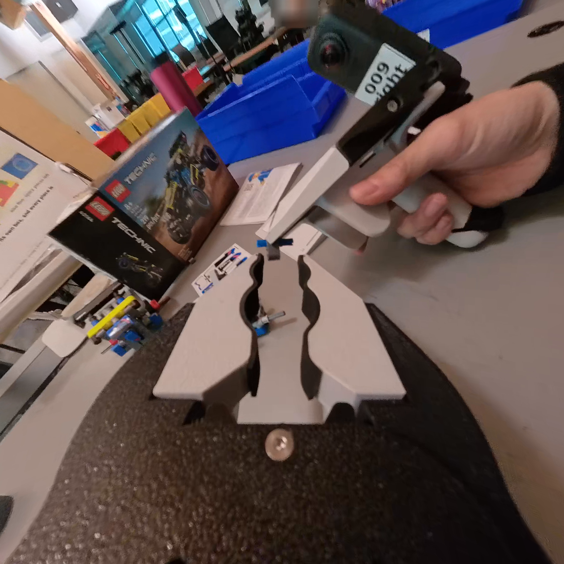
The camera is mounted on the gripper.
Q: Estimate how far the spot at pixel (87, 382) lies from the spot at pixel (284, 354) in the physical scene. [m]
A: I get 0.277 m.
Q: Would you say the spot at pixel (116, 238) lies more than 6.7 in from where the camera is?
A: yes
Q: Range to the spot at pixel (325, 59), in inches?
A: That's 7.3 in.
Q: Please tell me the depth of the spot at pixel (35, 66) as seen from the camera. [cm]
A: Estimated at 494.3 cm.
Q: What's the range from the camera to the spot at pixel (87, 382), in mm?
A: Depth: 302 mm.
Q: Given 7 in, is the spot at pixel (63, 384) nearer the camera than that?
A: no
